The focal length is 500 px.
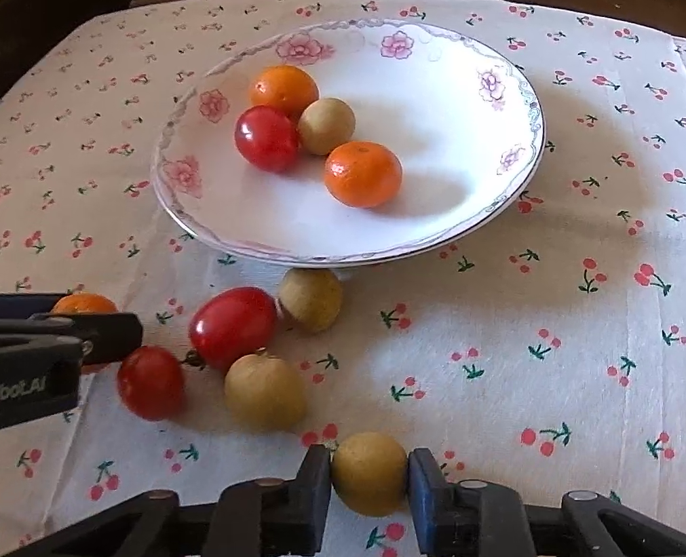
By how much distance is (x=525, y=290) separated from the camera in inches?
8.10

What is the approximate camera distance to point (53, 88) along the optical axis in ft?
1.19

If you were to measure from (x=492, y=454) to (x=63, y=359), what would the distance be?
0.14 m

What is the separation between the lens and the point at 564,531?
79 mm

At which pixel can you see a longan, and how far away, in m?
(370, 473), 0.131 m

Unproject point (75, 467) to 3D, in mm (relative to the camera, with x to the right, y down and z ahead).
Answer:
(-116, 77, 185)

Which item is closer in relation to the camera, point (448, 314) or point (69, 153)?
point (448, 314)

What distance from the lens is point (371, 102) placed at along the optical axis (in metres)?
0.28

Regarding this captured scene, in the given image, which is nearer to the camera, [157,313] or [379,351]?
[379,351]

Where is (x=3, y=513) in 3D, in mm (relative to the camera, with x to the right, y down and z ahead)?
(-157, 101, 174)

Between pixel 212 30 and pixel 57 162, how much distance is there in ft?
0.55

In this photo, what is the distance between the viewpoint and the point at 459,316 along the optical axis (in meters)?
0.20

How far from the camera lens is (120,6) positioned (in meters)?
0.56

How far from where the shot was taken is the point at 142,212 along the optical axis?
26.0cm

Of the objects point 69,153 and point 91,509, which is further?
point 69,153

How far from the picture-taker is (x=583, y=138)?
25.3 centimetres

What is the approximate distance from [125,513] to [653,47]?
417 mm

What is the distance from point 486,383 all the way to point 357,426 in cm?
5.2
